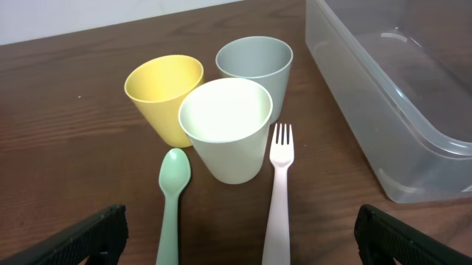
EE vertical move in image to aim at the container near (x=391, y=45):
up
forward distance from fingertips along the approach axis to the spoon near (x=174, y=175) (inches):
5.2
fingertip-to-separate yellow bowl near (x=161, y=82) distance (inches):
8.4
the container near (x=391, y=45) approach depth from the jaw tips (inches):
12.7
the spoon near (x=174, y=175) sideways distance from gripper (inches):
2.6 to the left
the container near (x=391, y=45) lateral side relative to the gripper:
right
